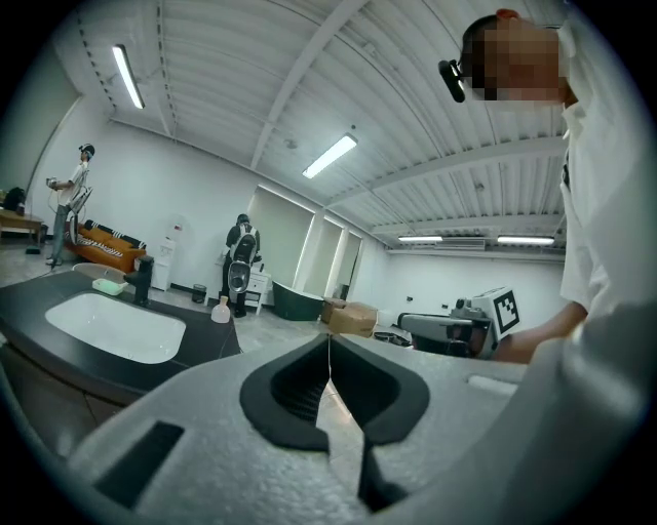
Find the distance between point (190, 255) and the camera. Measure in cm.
Looks like 244 cm.
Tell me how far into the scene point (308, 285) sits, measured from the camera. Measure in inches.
I'd estimate 162 in.
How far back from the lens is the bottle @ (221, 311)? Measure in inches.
23 in from the camera.
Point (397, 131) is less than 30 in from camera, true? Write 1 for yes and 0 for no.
0
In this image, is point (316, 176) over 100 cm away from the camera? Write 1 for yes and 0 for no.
1
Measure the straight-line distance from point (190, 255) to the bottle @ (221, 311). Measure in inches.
About 116 in apart.
